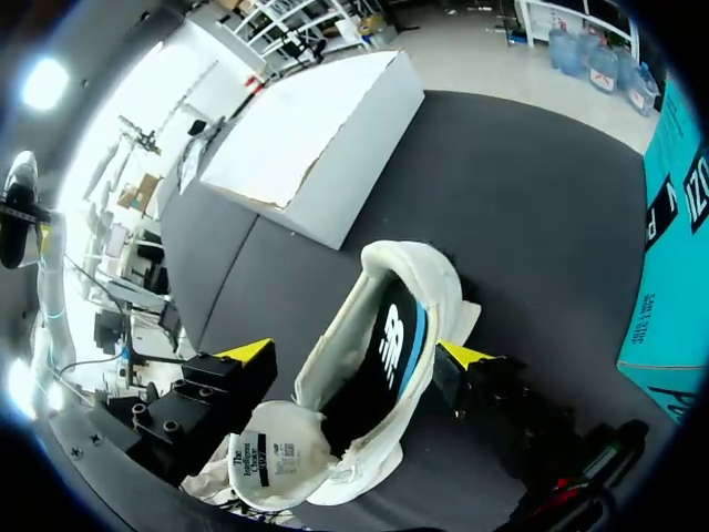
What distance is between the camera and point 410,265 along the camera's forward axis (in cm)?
11.2

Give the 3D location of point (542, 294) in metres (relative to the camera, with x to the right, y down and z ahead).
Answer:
(0.168, 0.030, 0.163)

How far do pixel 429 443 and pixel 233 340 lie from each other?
335mm

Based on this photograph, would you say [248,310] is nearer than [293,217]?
No

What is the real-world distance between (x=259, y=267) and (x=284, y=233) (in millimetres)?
70

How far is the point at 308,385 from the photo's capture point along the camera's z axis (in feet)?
0.44

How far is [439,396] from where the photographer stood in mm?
181

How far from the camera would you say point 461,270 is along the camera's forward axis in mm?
210

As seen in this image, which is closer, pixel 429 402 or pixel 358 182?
pixel 429 402

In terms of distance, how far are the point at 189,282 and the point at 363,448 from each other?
0.60 metres

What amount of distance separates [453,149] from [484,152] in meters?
0.04

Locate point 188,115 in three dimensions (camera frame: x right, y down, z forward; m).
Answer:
(-2.600, -2.254, 2.395)

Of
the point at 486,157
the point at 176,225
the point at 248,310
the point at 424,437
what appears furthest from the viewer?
the point at 176,225

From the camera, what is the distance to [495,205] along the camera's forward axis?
20.8 centimetres

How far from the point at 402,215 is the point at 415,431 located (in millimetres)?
231

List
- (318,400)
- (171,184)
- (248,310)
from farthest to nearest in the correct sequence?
(171,184), (248,310), (318,400)

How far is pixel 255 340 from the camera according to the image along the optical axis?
0.32m

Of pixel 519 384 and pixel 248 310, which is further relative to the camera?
pixel 248 310

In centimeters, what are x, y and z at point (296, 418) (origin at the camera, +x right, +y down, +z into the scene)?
(-3.8, 9.7, 11.9)

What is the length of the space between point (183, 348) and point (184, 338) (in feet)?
0.36

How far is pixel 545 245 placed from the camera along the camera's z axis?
6.77 inches

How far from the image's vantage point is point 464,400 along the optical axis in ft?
0.25

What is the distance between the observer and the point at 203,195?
25.81 inches
